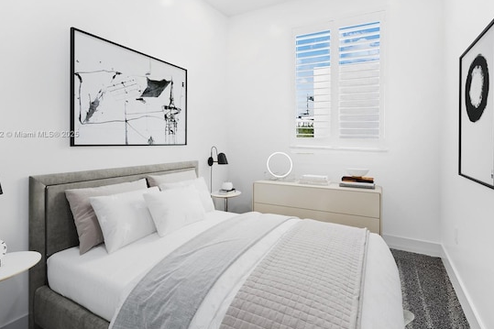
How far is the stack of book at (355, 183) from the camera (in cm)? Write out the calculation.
Endpoints: (340, 180), (375, 183)
Physical size ≈ 37.7 cm
Size in pixels = √((375 − 340)² + (183 − 180)²) = 35 px
Focal length ≈ 270 px
Depth = focal length × physical size ÷ size in pixels = 270 × 37.7 ÷ 35 = 290.8 cm
